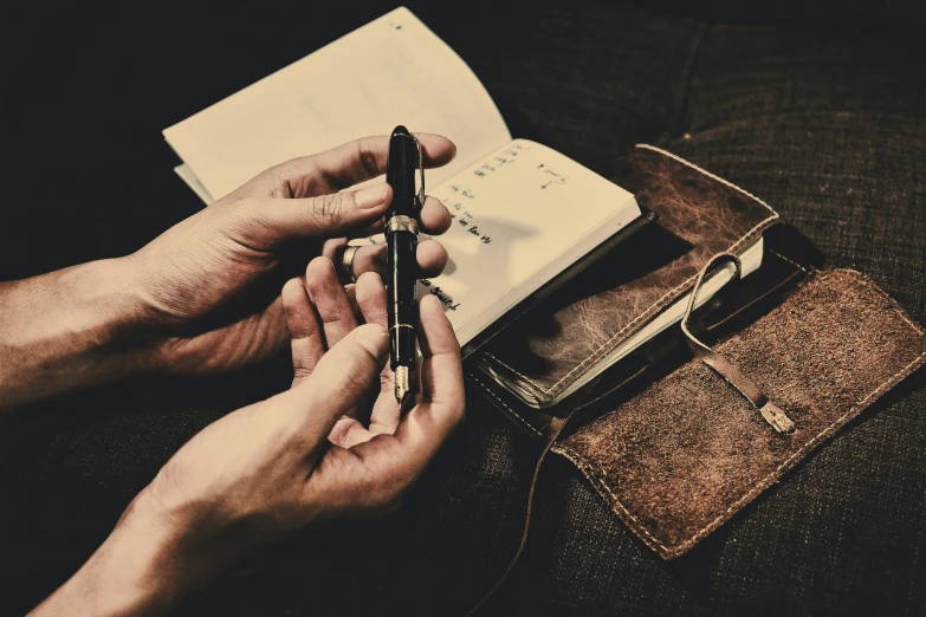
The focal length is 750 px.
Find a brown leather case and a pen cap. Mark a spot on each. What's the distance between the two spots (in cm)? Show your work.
Brown leather case: at (628, 278), depth ~ 42.0 cm
Pen cap: at (402, 173), depth ~ 38.2 cm
Gap in the image plane ~ 13.4 cm
Depth gap = 42.0 - 38.2 = 3.8 cm
Distance = sqrt(gap in the image plane**2 + depth gap**2) = sqrt(13.4**2 + 3.8**2) = 13.9 cm
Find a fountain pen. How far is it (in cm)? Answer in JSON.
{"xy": [402, 254], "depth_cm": 36.4}
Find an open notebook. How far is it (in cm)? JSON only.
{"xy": [477, 187], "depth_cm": 45.1}
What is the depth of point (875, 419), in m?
0.394
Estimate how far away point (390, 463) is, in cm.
33.8
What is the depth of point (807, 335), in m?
0.400
